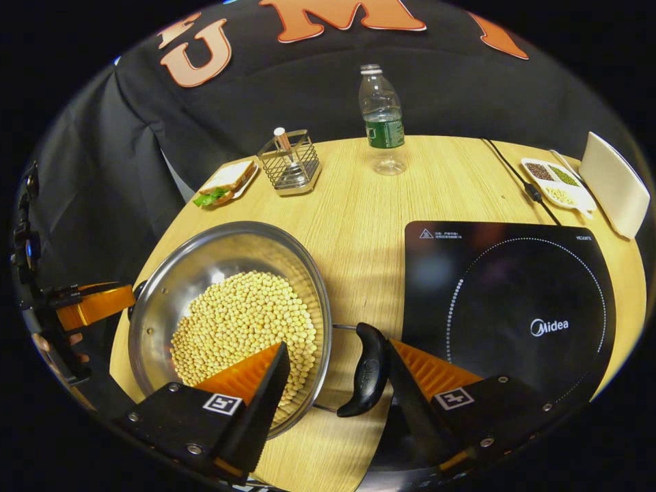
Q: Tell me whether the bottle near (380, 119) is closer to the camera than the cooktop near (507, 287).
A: Nope
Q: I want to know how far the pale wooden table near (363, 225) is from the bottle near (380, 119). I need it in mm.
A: Straight line: 184 mm.
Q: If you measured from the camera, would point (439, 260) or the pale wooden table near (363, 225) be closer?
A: Point (439, 260), I think.
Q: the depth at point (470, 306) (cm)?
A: Maybe 13.9 cm.
